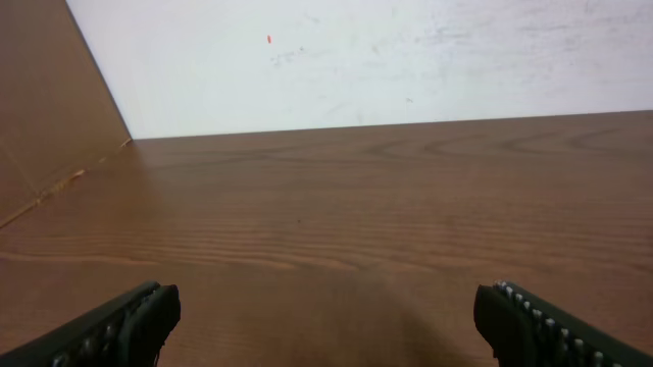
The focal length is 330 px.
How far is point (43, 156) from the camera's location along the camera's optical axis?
0.530 m

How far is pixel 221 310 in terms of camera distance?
0.303m

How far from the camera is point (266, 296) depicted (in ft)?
1.019

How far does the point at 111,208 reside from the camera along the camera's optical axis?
48.1 centimetres

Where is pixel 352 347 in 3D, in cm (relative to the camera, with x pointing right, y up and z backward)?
(1.8, -12.8, -25.9)

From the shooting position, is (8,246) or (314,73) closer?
(8,246)

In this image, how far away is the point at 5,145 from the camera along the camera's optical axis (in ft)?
1.578

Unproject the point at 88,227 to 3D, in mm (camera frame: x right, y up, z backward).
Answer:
(-326, -59, -444)

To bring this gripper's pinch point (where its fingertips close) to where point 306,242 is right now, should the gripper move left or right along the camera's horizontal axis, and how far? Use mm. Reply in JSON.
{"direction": "left", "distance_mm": 24}

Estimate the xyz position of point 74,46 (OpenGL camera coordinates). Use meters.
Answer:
(-0.448, 0.243, -0.578)

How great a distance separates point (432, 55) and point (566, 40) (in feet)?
0.648

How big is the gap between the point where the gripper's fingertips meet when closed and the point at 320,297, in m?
0.219

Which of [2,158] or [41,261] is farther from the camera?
[2,158]

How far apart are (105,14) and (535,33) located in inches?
28.02

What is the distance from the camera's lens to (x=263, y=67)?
1.925ft

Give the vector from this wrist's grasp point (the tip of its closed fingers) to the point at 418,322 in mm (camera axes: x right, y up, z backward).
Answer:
(74, -80, -174)

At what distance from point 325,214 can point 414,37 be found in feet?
1.078

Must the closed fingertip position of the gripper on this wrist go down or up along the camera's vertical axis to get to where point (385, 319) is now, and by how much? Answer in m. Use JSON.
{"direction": "down", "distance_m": 0.079}

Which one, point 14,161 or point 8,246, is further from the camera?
point 14,161

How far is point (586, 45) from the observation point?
0.498 meters

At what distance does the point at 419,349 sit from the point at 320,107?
0.456m

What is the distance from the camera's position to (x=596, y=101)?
0.537 metres

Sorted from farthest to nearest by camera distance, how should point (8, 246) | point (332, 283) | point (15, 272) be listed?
point (8, 246)
point (15, 272)
point (332, 283)

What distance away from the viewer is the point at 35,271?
1.248 ft

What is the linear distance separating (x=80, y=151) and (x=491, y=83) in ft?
2.387

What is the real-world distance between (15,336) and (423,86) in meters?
0.606

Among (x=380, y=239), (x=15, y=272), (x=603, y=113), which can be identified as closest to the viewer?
(x=380, y=239)
